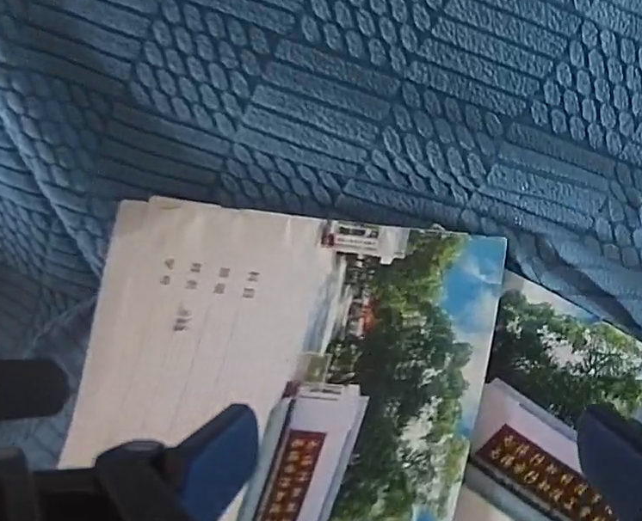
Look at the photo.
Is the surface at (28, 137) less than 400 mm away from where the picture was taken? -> Yep
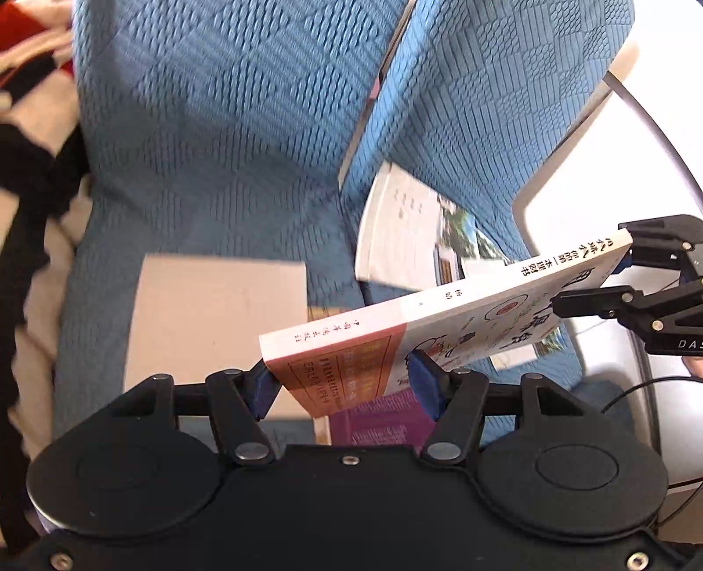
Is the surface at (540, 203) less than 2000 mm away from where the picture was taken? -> Yep
